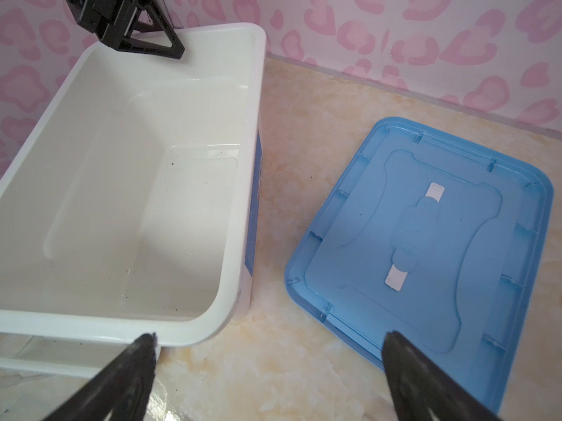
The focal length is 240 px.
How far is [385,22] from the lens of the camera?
41.7cm

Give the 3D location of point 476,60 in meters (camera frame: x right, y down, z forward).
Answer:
(0.310, -0.225, 0.396)

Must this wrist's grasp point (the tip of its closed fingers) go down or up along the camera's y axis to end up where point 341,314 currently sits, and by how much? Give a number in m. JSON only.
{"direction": "down", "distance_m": 0.068}

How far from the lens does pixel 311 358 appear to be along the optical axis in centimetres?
27.9

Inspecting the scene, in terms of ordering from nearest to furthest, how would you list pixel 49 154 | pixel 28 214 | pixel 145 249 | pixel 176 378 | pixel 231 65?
pixel 28 214
pixel 49 154
pixel 176 378
pixel 231 65
pixel 145 249

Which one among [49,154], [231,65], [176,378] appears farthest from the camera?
[231,65]

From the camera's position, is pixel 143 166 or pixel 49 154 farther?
pixel 143 166

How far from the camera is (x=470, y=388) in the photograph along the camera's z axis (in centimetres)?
25.6

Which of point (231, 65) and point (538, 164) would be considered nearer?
point (231, 65)

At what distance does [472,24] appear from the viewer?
0.368m

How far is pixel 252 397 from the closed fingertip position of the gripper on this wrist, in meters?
0.228

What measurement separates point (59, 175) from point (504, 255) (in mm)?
537

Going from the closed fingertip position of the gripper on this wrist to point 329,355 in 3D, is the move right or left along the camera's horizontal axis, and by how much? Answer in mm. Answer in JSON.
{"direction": "right", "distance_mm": 62}

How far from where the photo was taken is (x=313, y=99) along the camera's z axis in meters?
0.466

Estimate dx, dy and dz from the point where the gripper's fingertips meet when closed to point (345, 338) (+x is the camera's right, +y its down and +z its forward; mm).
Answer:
(79, 88, 183)

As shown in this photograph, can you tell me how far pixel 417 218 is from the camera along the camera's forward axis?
1.113ft

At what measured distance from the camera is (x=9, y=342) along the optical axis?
0.305 metres

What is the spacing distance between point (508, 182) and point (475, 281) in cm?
15.7

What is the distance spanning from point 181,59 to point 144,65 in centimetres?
5.4

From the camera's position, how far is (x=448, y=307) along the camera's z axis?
11.40 inches

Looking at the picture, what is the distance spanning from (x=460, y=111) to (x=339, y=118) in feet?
0.669

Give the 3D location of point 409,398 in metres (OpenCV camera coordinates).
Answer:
(0.043, 0.059, 0.081)

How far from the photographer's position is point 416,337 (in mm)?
278

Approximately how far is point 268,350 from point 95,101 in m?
0.370

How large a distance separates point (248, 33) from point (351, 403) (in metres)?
0.409

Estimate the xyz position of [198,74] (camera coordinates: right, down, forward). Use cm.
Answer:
(-11.6, -17.8, 32.5)

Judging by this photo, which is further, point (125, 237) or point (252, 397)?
point (125, 237)
